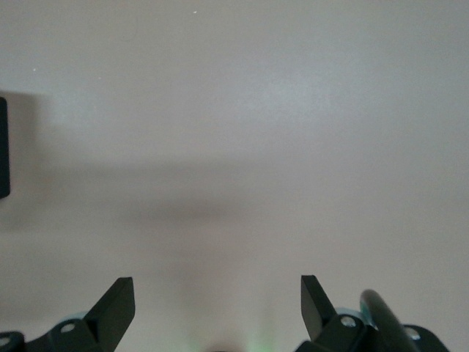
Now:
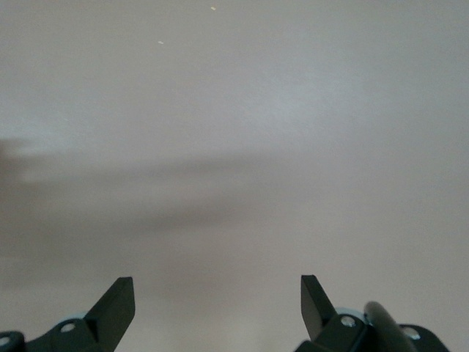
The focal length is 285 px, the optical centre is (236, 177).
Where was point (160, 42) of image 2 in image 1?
[195, 10]
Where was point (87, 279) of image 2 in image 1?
[106, 229]
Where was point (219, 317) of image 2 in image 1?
[227, 273]
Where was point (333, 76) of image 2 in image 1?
[350, 56]
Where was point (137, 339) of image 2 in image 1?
[149, 289]
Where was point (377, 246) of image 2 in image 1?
[376, 214]
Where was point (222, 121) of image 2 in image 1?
[245, 89]
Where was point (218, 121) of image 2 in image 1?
[242, 89]
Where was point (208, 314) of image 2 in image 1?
[217, 269]
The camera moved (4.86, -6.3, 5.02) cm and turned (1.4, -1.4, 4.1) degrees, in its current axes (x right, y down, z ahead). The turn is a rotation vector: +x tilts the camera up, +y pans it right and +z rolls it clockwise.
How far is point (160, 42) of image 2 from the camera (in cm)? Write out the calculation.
In image 1: (195, 10)
Lens distortion: small
Corrected for the turn = (195, 10) rotated by (-1.4, 1.4, -4.1) degrees = (191, 23)
Shift in x = 191 − 160 = 31 px
Pixels from centre = 191 − 236 = -45 px
Depth = (focal length × move right − pixels from centre × move ahead) / shift = (285 × 4.86 − (-45) × 5.02) / 31 = (1385.1 − (-225.9)) / 31 = 1611 / 31 = 52.0 cm
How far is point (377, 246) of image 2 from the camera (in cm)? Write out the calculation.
In image 1: (376, 214)
Lens distortion: small
Corrected for the turn = (376, 214) rotated by (-1.4, 1.4, -4.1) degrees = (388, 211)
Shift in y = 211 − 246 = -35 px
Pixels from centre = 211 − 177 = 34 px
Depth = (focal length × move down − pixels from centre × move ahead) / shift = (285 × (-6.3) − 34 × 5.02) / (-35) = (-1795.5 − 170.68) / (-35) = -1966.18 / (-35) = 56.2 cm
